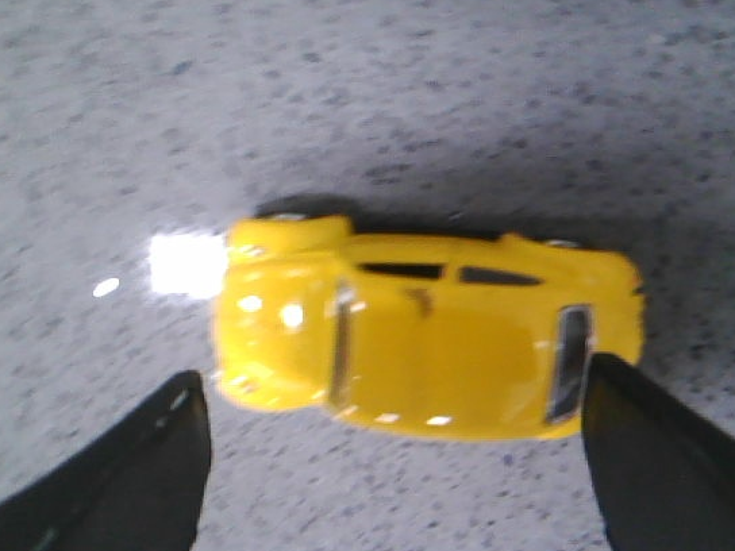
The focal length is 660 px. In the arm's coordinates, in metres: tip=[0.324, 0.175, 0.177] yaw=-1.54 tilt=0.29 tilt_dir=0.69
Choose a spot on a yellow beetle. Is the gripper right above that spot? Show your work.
Yellow beetle: at (416, 335)
Going straight down, the gripper lands at: (427, 366)
Error right in the image ≈ -0.002 m
Error up in the image ≈ 0.007 m
Image right, in the arm's axes = (cos(yaw), sin(yaw)) = (cos(-1.54), sin(-1.54)) = (0.031, -1.000)
Image up, in the arm's axes = (-sin(yaw), cos(yaw)) = (1.000, 0.031)
Move = error right × image right + error up × image up = -0.002 × (0.031, -1.000) + 0.007 × (1.000, 0.031) = (0.007, 0.002) m
New position = tip + move = (0.324, 0.175) + (0.007, 0.002) = (0.331, 0.177) m
Distance to move = √(0.007² + 0.002²) = 0.007 m
Lined up (within 0.02 m)? 0.007 < 0.02, so yes
